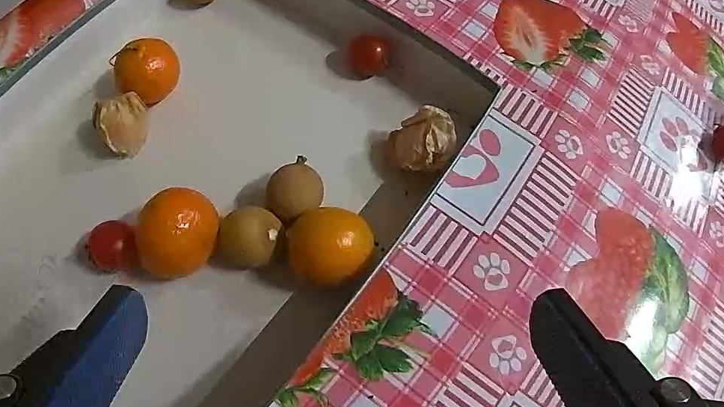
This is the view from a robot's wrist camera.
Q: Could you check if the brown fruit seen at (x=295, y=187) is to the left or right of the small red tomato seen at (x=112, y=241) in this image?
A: Right.
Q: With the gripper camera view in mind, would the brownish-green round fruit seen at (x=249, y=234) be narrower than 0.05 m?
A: Yes.
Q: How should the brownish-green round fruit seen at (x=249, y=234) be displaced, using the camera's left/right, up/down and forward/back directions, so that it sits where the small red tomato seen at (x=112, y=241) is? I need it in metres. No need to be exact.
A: 0.06 m to the left, 0.00 m down and 0.00 m back.
